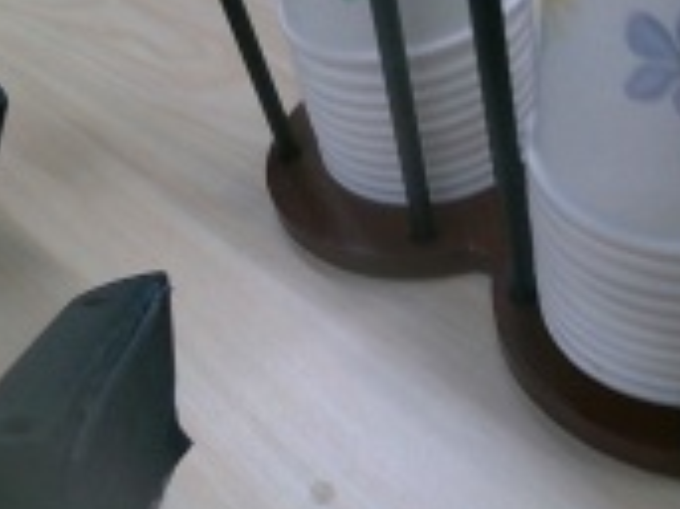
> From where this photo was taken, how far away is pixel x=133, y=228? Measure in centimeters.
30.1cm.
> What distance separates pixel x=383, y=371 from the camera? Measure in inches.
9.2in.
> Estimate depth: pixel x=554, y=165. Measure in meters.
0.174m.
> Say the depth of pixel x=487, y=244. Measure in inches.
9.5in.
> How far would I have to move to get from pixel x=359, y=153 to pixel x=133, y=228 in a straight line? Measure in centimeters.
9.3cm.
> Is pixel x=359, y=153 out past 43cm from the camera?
Nope.
